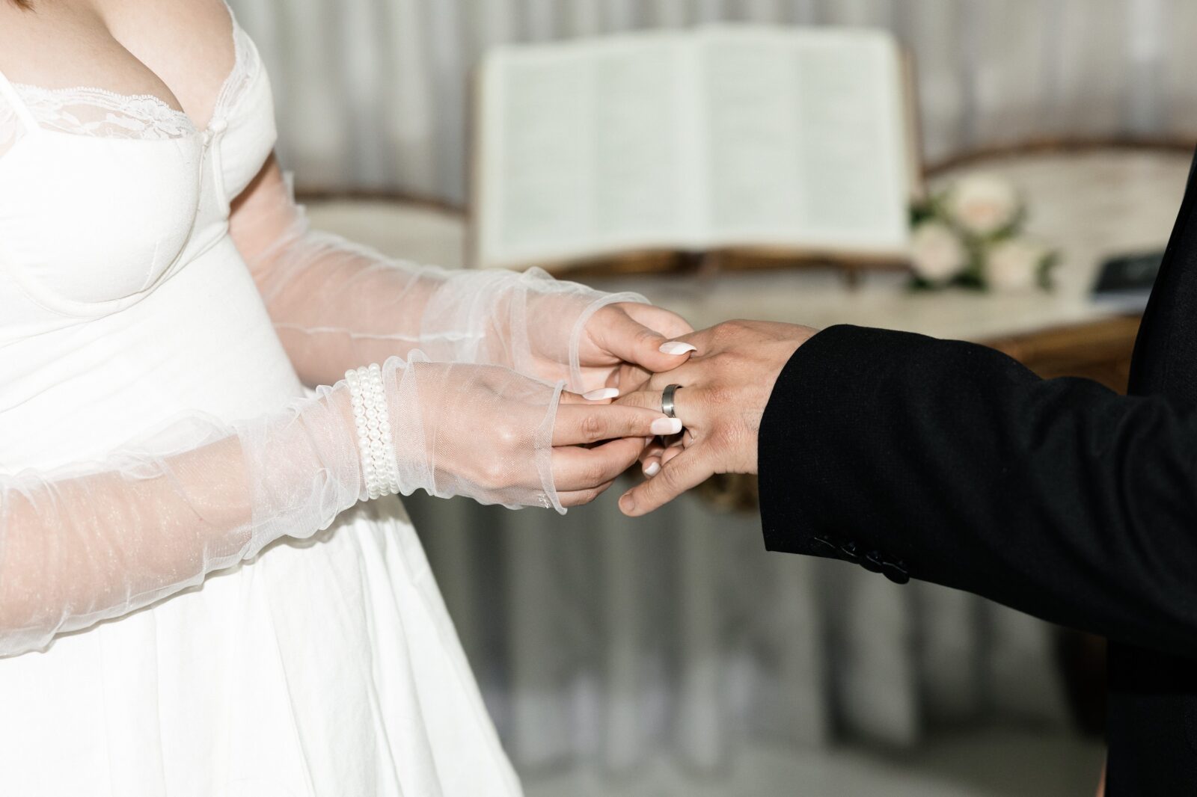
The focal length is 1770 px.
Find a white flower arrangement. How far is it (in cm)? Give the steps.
Position in the image: (977, 239)
Endpoints: (911, 221), (1057, 260)
Apparent size = sqrt((1057 - 911)**2 + (260 - 221)**2) = 151 px
Real size ~ 14.4 cm
Depth = focal length * real size / apparent size = 1770 * 14.4 / 151 = 168.8 cm
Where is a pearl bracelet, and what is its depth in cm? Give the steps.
Position in the image: (374, 431)
Endpoints: (363, 366), (384, 494)
Apparent size = sqrt((384 - 363)**2 + (494 - 366)**2) = 130 px
Real size ~ 7.2 cm
Depth = focal length * real size / apparent size = 1770 * 7.2 / 130 = 98.0 cm
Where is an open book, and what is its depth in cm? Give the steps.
Position in the image: (694, 147)
Endpoints: (476, 158), (913, 137)
Apparent size = sqrt((913 - 476)**2 + (158 - 137)**2) = 438 px
Real size ~ 42.5 cm
Depth = focal length * real size / apparent size = 1770 * 42.5 / 438 = 171.7 cm
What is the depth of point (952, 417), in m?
0.946
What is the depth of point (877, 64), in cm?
175.7
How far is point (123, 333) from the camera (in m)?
0.990
